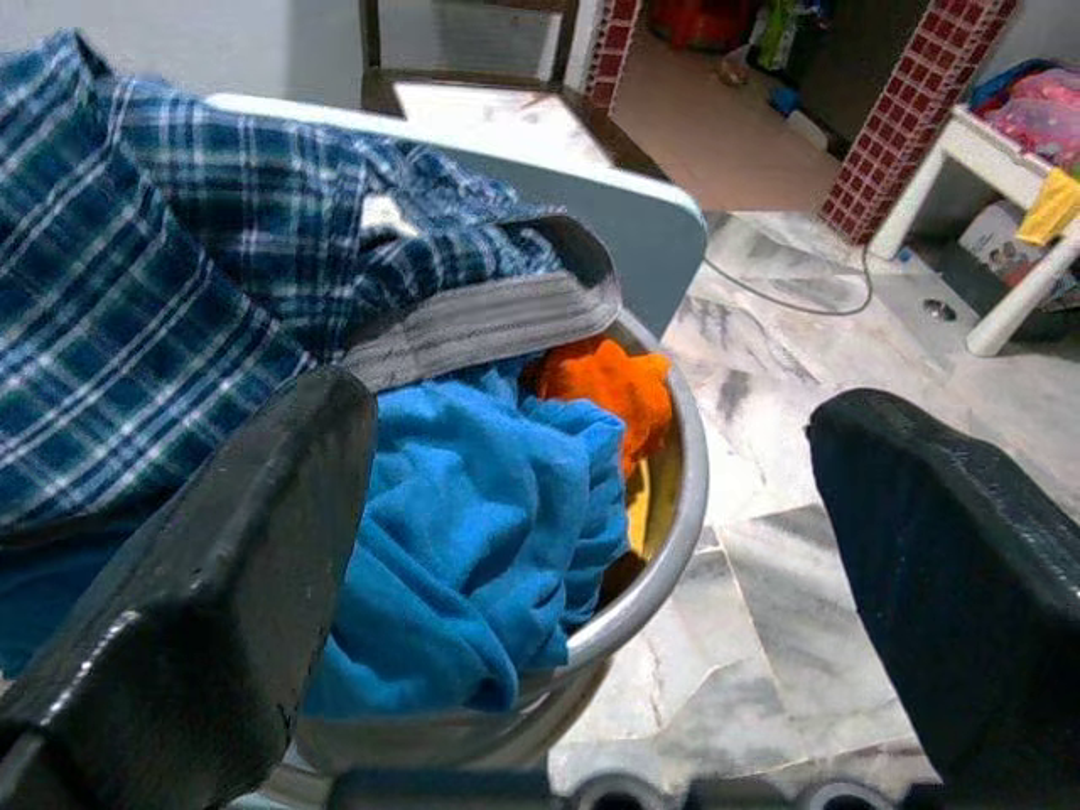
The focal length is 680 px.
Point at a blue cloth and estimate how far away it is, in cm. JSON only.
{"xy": [493, 527], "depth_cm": 24.2}
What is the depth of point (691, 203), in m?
0.492
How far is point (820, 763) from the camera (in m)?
0.869
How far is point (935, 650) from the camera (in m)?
0.073
